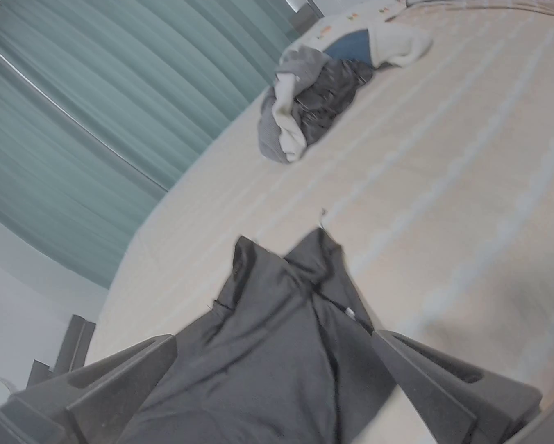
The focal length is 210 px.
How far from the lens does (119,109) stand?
1.230 metres

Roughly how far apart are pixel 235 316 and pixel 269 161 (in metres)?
0.339

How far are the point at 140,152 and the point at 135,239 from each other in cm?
68.9

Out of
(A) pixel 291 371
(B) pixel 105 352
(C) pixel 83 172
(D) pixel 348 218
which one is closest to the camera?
(A) pixel 291 371

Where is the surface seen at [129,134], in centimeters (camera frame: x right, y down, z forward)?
(-111.2, -67.8, 134.8)

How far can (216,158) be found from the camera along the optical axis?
0.903 metres

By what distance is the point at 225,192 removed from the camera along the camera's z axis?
549 millimetres

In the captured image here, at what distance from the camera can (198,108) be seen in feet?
4.637

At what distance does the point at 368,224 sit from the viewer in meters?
0.215

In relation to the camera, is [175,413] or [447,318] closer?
[447,318]

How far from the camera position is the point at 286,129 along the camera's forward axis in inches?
14.68

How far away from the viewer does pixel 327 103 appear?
0.361 m

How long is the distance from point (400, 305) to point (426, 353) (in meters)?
0.100

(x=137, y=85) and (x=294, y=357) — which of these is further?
(x=137, y=85)

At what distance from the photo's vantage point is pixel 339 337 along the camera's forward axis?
0.161 meters

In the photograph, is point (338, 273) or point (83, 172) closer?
point (338, 273)

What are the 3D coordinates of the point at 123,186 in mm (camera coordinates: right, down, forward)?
(-1291, -311, 1537)

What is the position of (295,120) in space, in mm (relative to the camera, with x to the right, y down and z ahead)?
(36, -190, 378)

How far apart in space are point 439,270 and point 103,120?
196.7 cm

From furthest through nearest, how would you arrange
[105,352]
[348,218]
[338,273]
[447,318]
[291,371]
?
[105,352]
[348,218]
[338,273]
[291,371]
[447,318]

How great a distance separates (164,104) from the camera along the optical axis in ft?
4.326

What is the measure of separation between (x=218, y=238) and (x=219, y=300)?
0.539 ft

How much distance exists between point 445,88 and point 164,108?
5.439 feet
